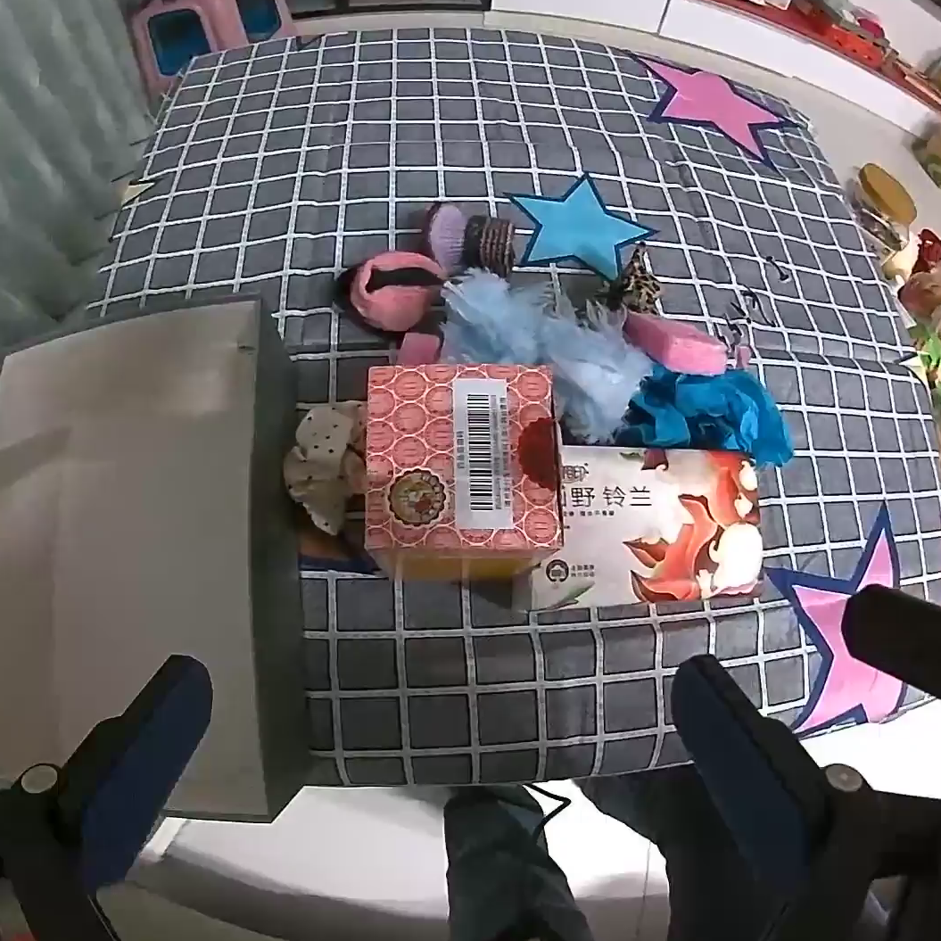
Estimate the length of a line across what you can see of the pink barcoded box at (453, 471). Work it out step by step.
Real size ≈ 7.4 cm
Edge pixels: (367, 471), (558, 471)
Size in pixels = 558 − 367 = 191 px
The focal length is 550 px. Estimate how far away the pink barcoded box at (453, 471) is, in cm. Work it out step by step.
Distance from the camera = focal length × real size / size in pixels = 550 × 7.4 / 191 = 21.3 cm
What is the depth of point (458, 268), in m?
0.360
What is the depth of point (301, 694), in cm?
30.5
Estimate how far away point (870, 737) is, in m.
0.768
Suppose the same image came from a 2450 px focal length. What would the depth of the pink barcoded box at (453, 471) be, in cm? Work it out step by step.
Distance from the camera = focal length × real size / size in pixels = 2450 × 7.4 / 191 = 94.9 cm
